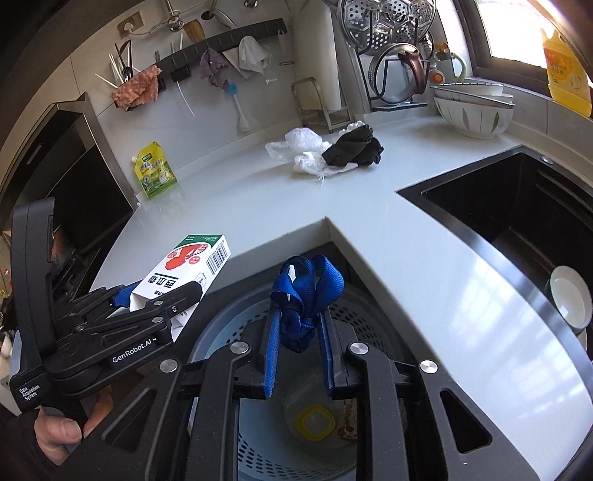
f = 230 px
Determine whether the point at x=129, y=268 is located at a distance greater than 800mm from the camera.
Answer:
no
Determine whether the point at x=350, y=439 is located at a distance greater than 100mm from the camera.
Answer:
yes
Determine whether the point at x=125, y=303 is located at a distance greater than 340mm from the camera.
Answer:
no
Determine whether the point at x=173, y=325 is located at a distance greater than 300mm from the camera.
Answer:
no
